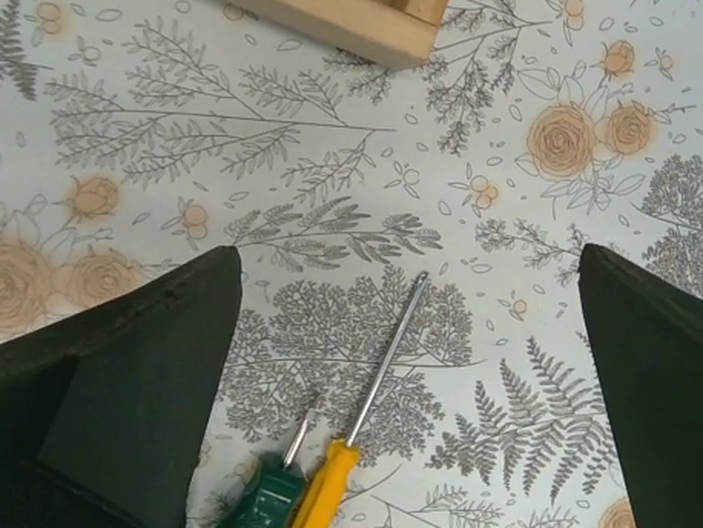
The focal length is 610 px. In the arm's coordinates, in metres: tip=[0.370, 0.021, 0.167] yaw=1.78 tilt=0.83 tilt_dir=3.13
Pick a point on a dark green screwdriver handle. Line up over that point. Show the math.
Dark green screwdriver handle: at (263, 513)
Spot straight below the gripper: (340, 199)
Gap right in the image ≈ -0.039 m
Gap up in the image ≈ -0.144 m
Image right, in the arm's axes = (cos(yaw), sin(yaw)) = (cos(1.78), sin(1.78)) = (-0.208, 0.978)
Image up, in the arm's axes = (-sin(yaw), cos(yaw)) = (-0.978, -0.208)
Move = gap right × image right + gap up × image up = -0.039 × (-0.208, 0.978) + (-0.144) × (-0.978, -0.208) = (0.149, -0.008) m
New position = tip + move = (0.370, 0.021) + (0.149, -0.008) = (0.519, 0.013) m
Distance to move = √(0.149² + (-0.008)²) = 0.149 m
Already lined up (within 0.02 m)? 0.149 ≥ 0.02, so no
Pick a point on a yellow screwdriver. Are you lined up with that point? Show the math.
Yellow screwdriver: at (327, 488)
Spot straight below the gripper: (340, 199)
Gap right in the image ≈ -0.008 m
Gap up in the image ≈ -0.142 m
Image right, in the arm's axes = (cos(yaw), sin(yaw)) = (cos(1.78), sin(1.78)) = (-0.208, 0.978)
Image up, in the arm's axes = (-sin(yaw), cos(yaw)) = (-0.978, -0.208)
Move = gap right × image right + gap up × image up = -0.008 × (-0.208, 0.978) + (-0.142) × (-0.978, -0.208) = (0.141, 0.022) m
New position = tip + move = (0.370, 0.021) + (0.141, 0.022) = (0.511, 0.043) m
Distance to move = √(0.141² + 0.022²) = 0.143 m
Lined up (within 0.02 m)? 0.143 ≥ 0.02, so no
